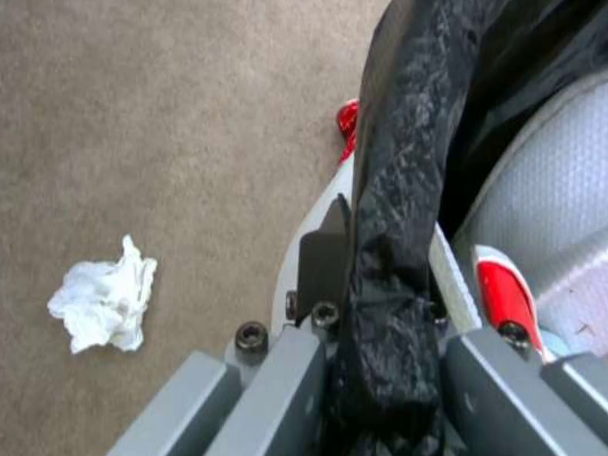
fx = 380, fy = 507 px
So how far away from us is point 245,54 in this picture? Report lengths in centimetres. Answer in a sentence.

The range from the camera to point 245,54 is 61.5 centimetres.

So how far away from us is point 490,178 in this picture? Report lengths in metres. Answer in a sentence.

The depth of point 490,178 is 0.206 metres.

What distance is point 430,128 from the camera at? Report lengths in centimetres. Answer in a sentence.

Along the camera's viewing axis, point 430,128 is 8.7 centimetres out.

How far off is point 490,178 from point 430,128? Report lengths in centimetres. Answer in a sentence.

Measured point to point, point 430,128 and point 490,178 are 14.1 centimetres apart.

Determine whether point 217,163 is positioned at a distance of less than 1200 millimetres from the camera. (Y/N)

Y.

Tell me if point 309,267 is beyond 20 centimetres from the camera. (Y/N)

N.

